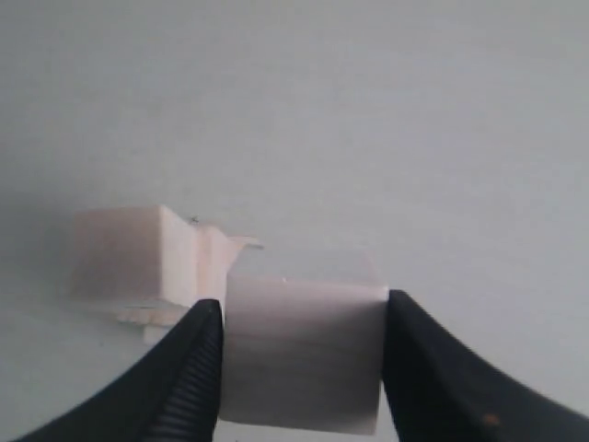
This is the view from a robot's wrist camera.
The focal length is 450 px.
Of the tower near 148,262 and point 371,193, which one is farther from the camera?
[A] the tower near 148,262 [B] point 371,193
B

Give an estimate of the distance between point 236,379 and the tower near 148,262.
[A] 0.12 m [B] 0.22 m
A

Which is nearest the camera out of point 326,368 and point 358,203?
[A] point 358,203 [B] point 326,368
B

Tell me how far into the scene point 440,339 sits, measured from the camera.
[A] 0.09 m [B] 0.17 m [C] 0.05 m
A

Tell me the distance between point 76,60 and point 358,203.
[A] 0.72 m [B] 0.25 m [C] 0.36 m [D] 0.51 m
C

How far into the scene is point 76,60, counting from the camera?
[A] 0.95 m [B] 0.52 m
B

